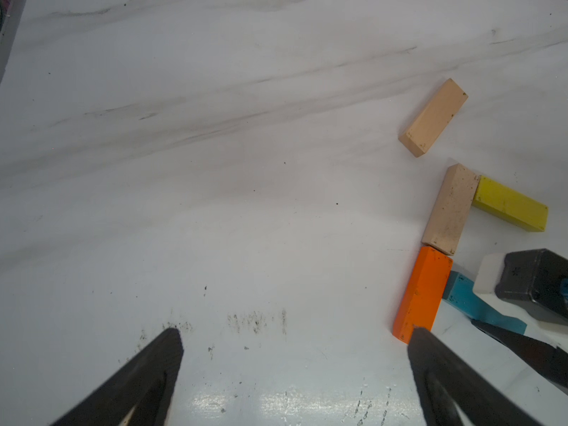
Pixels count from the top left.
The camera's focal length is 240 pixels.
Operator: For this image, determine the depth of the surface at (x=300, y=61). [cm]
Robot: approximately 25.1cm
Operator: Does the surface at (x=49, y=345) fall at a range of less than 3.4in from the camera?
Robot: no
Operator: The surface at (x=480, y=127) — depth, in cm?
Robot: approximately 26.6cm
